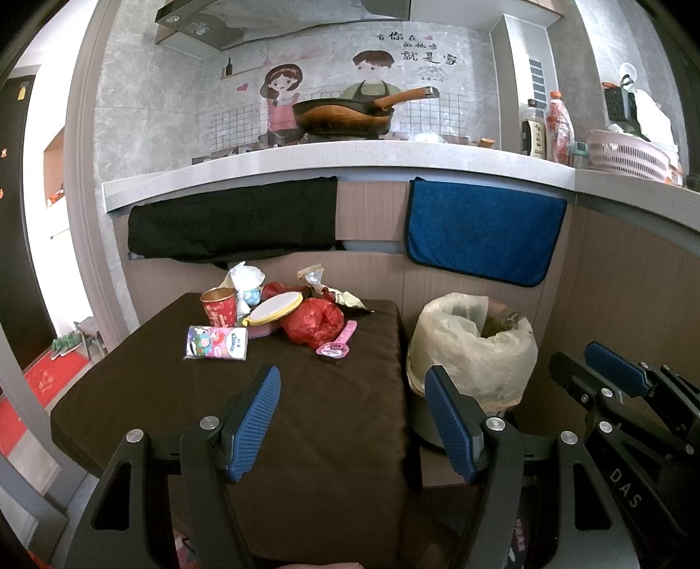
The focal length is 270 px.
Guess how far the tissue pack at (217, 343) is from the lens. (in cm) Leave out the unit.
40.6
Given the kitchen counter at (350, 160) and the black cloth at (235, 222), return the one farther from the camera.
black cloth
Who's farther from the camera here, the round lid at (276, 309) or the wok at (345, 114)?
wok
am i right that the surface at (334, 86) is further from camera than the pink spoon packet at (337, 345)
Yes
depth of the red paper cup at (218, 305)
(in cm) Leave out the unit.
45.3
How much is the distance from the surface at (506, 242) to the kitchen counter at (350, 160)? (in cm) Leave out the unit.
37.1
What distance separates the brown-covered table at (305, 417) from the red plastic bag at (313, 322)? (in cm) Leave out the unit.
16.7
